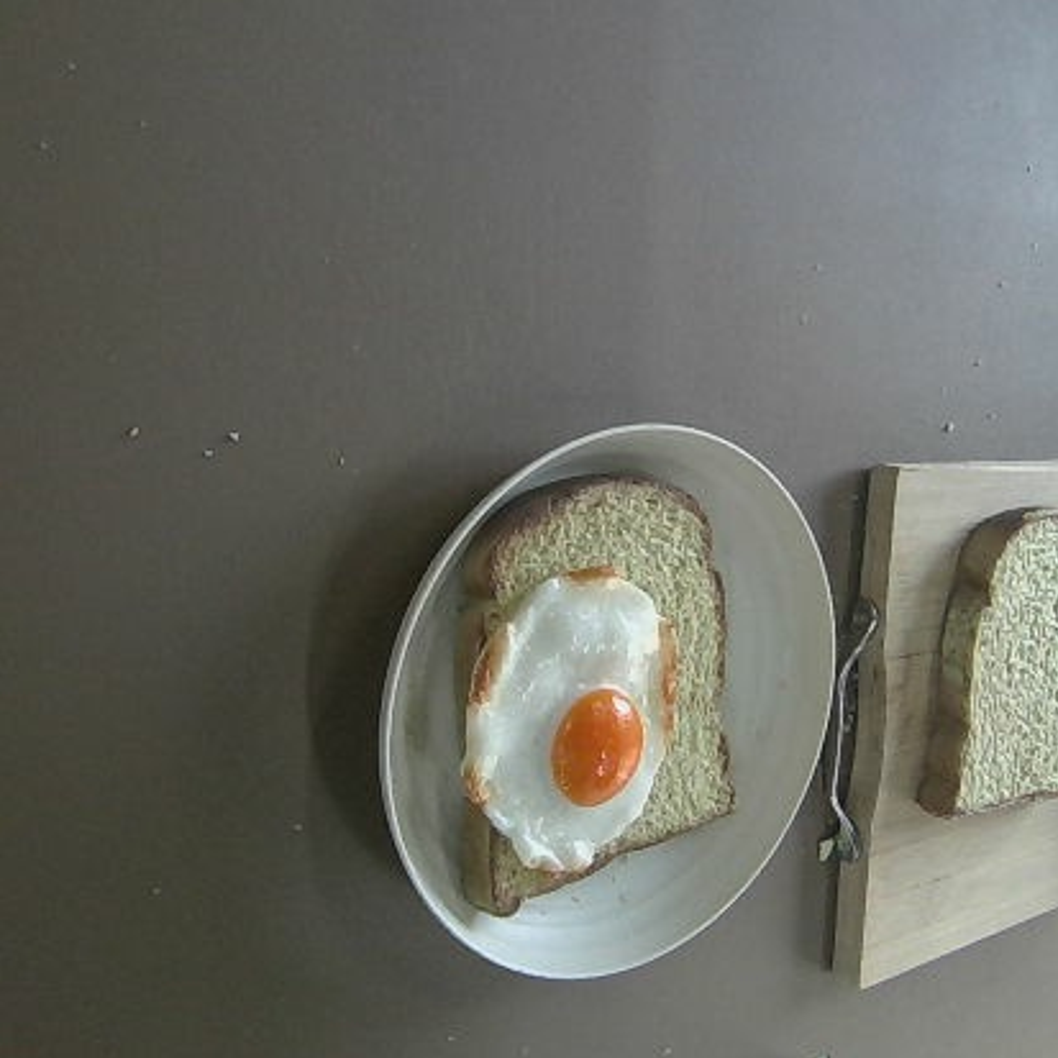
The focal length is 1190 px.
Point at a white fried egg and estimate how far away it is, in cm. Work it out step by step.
Pixel: (569, 713)
Endpoints: (562, 870), (577, 573)
Size in the image = sqrt((577 - 562)^2 + (870 - 573)^2) = 297 px
Actual size: about 10.1 cm
Distance from the camera = focal length * actual size / size in the image = 1190 * 10.1 / 297 = 40.5 cm
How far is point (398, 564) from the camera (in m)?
0.382
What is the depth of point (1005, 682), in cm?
54.8
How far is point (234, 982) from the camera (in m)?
0.365
